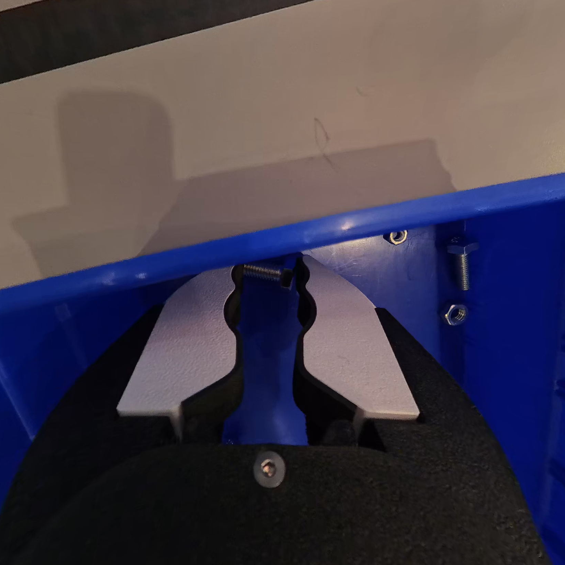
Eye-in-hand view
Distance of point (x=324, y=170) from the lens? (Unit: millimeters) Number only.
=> 142
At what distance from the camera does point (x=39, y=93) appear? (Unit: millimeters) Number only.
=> 118
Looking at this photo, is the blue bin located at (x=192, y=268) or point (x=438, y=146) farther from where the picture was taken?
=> point (x=438, y=146)
